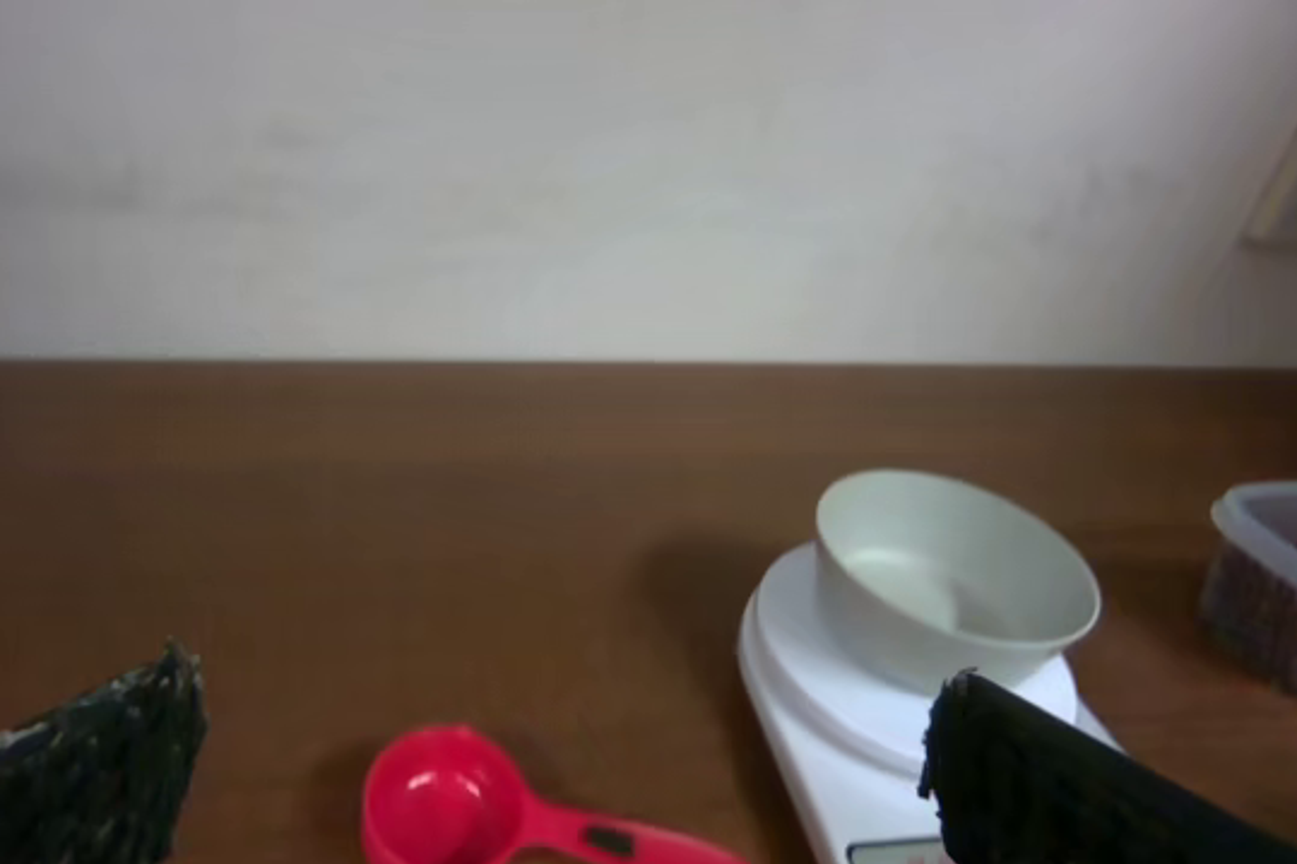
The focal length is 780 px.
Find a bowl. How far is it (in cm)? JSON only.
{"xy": [958, 590], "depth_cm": 38.9}
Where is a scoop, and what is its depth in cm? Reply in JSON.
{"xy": [458, 814], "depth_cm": 29.7}
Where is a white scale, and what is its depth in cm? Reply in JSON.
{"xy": [843, 720], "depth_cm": 32.0}
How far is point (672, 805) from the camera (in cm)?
32.0
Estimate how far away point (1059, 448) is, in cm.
63.1
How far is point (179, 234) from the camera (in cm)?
56.4
